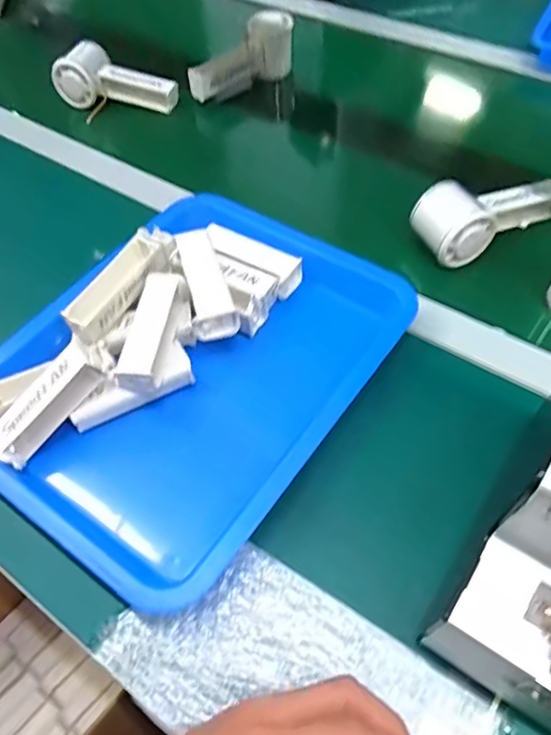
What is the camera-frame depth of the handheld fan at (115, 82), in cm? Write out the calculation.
Edges: (56, 59), (168, 114)
Real span across the line of sight ≈ 15.8 cm
Span in pixels = √((168 − 56)² + (114 − 59)²) = 125 px
Focal length ≈ 530 px
Distance from the camera = focal length × real span / span in pixels = 530 × 15.8 / 125 = 67.0 cm
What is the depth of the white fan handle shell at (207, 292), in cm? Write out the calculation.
Edges: (196, 229), (219, 339)
Real span across the line of sight ≈ 9.4 cm
Span in pixels = √((219 − 196)² + (339 − 229)²) = 112 px
Distance from the camera = focal length × real span / span in pixels = 530 × 9.4 / 112 = 44.5 cm
